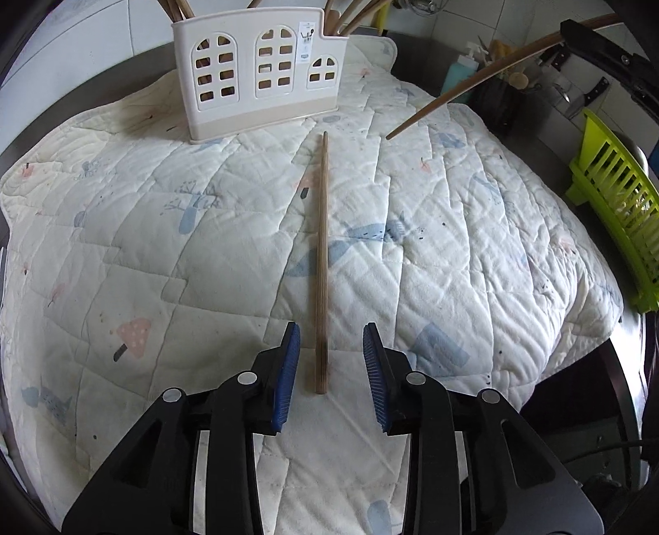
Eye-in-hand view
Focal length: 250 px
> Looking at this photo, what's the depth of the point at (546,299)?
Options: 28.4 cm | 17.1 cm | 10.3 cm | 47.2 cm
17.1 cm
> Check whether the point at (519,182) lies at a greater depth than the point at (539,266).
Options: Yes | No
Yes
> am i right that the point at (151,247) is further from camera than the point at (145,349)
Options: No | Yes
Yes
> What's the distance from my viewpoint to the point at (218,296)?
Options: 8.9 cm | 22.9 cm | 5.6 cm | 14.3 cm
14.3 cm
